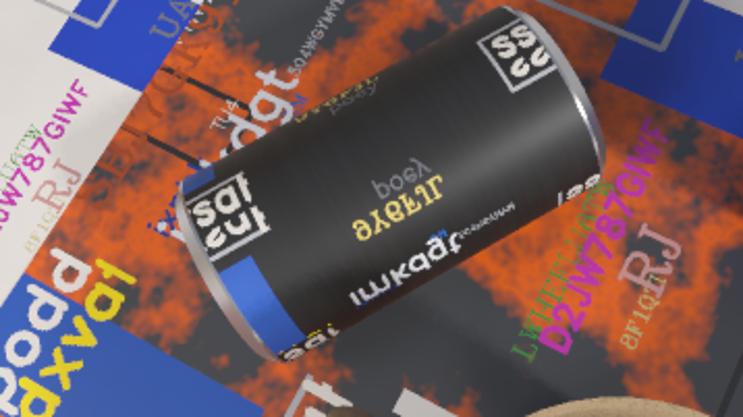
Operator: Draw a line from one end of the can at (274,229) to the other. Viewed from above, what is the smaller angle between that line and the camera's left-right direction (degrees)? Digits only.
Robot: 28
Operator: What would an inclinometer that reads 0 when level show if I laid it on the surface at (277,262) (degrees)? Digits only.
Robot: 26
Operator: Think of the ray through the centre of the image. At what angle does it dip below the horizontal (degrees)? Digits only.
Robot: 71
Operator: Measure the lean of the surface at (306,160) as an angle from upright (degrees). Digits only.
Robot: 77
